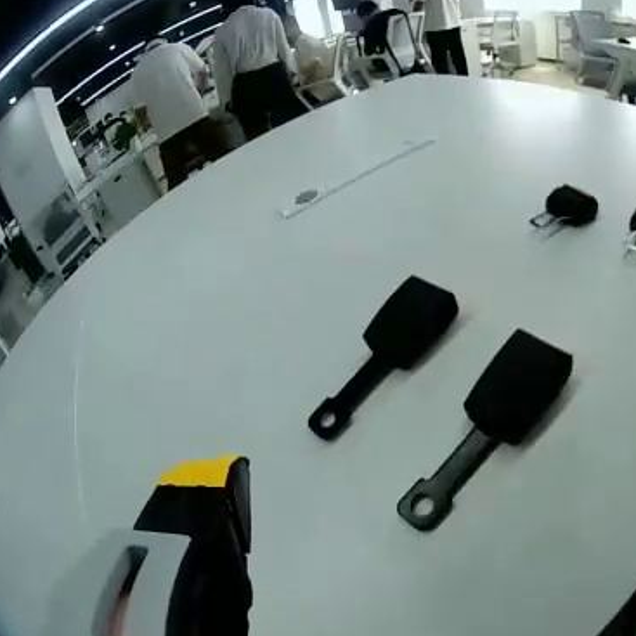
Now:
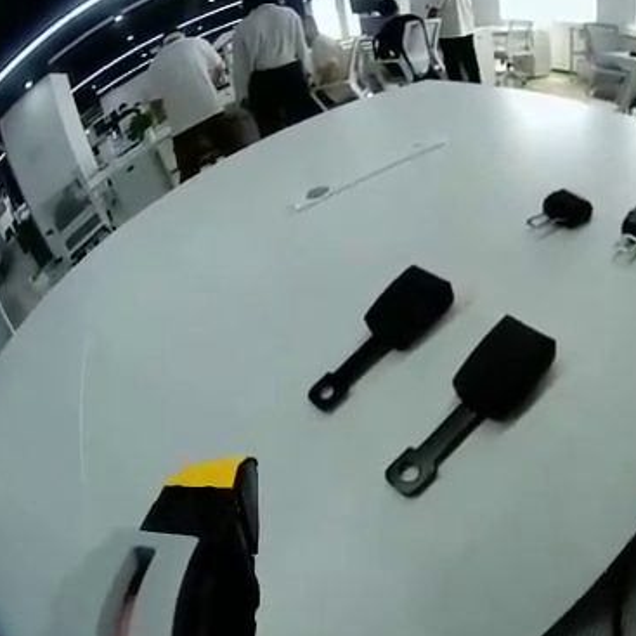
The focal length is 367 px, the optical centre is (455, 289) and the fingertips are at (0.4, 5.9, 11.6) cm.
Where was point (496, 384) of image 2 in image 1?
[510, 406]
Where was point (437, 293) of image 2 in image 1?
[440, 306]
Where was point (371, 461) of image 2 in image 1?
[380, 494]
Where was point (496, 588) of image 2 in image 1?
[519, 620]
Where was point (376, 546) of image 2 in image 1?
[392, 582]
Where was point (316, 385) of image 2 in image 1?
[316, 412]
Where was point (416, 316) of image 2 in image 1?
[419, 331]
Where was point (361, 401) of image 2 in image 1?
[365, 427]
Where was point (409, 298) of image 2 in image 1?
[411, 313]
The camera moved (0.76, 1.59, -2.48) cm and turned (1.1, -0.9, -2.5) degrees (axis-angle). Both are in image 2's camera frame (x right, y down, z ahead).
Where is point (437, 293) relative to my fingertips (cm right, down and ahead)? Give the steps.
Same point in image 1: (440, 306)
Lens distortion: small
With the camera's turn undone = (440, 306) rotated by (-1.1, 0.9, 2.5) degrees = (445, 313)
Disparity in y = 313 - 293 = 20 px
Pixels from centre = 313 - 289 = 24 px
Depth = (focal length * move down - pixels from centre * move ahead) / disparity = (367 * 1.59 - 24 * (-2.48)) / 20 = (583.53 - (-59.52)) / 20 = 643.05 / 20 = 32.2 cm
Right of the camera = (x - centre x) * depth / focal length = (437 - 455) * 32.2 / 367 = -1.6 cm
Down from the camera = (y - centre y) * depth / focal length = (293 - 289) * 32.2 / 367 = 0.4 cm
Offset = (right, down, depth) - fingertips = (-1.6, 0.4, 32.2) - (0.4, 5.9, 11.6) = (-2.0, -5.5, 20.6) cm
Between the fingers? no
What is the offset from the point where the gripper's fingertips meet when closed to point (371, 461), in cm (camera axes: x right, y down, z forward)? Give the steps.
Same point in image 1: (380, 494)
Lens distortion: too large to triangulate
Depth ~ 24.5 cm
Right of the camera ~ -6.2 cm
Down from the camera ~ 12.7 cm
Offset = (right, down, depth) - fingertips = (-6.2, 12.7, 24.5) - (0.4, 5.9, 11.6) = (-6.6, 6.8, 12.9) cm
Between the fingers? no
